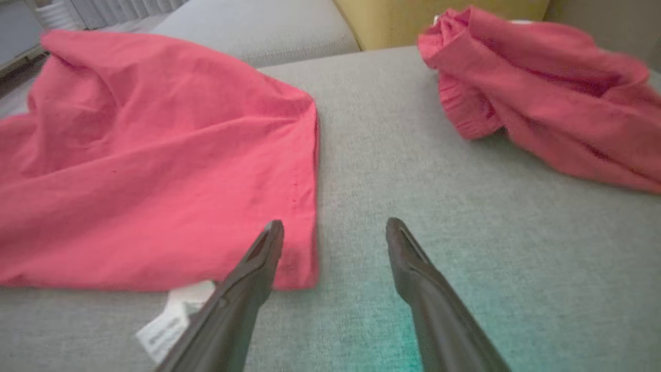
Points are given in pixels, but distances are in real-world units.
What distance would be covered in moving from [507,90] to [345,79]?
16.1 centimetres

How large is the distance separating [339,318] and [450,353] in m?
0.06

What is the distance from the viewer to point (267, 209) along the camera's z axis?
0.488 feet

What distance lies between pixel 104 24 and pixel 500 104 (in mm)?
4433

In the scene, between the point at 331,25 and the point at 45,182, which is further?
the point at 331,25

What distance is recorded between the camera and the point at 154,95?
0.20 m

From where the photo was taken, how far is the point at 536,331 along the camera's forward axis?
0.336 feet

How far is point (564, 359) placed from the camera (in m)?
0.10

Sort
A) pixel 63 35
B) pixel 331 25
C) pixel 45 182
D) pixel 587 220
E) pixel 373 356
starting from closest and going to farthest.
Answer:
pixel 373 356
pixel 587 220
pixel 45 182
pixel 63 35
pixel 331 25

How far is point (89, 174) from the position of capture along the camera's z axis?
155mm

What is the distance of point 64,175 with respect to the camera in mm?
154

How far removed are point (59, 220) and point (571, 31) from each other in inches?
15.80

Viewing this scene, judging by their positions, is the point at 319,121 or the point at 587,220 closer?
the point at 587,220

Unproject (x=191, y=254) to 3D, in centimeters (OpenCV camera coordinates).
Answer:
(-7.2, 2.5, 13.1)

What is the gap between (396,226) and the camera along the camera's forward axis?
0.335ft

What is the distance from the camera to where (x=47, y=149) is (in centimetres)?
17.9

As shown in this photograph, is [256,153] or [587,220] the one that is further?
[256,153]

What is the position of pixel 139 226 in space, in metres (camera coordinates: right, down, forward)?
(-0.114, 0.011, 0.149)

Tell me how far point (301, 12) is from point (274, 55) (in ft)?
0.62

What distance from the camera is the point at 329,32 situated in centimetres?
51.1

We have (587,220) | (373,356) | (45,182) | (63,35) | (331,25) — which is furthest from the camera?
(331,25)

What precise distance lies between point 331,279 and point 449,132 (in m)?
0.14

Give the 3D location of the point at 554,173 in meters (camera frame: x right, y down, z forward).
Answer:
(0.136, -0.020, 0.151)
